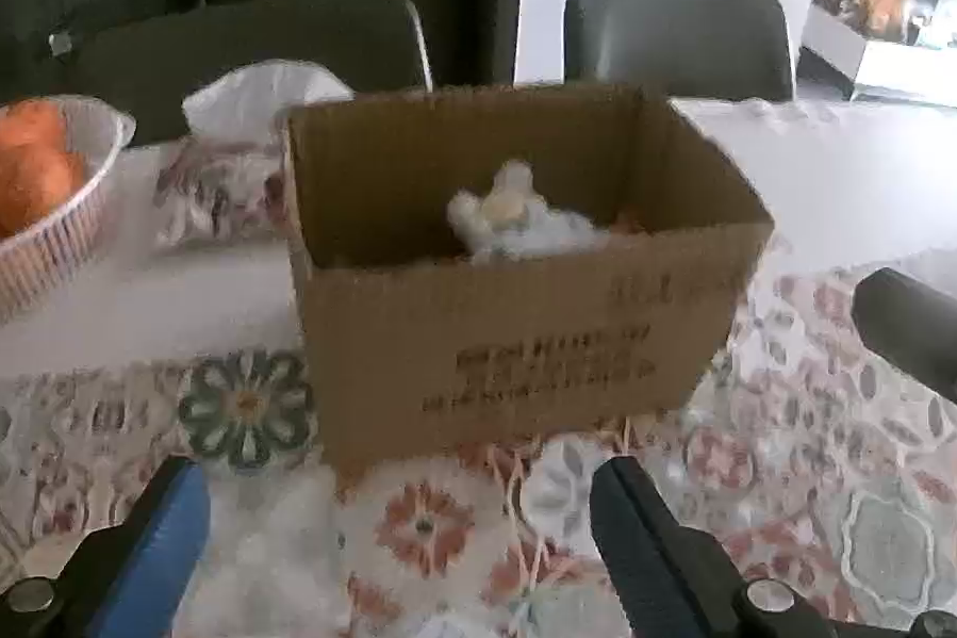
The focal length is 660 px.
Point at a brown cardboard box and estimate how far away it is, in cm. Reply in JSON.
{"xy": [433, 348], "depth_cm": 29.7}
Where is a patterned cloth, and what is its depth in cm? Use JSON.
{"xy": [409, 637], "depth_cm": 29.3}
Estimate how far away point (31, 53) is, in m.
1.357
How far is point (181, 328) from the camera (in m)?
0.444
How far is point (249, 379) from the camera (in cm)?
41.2
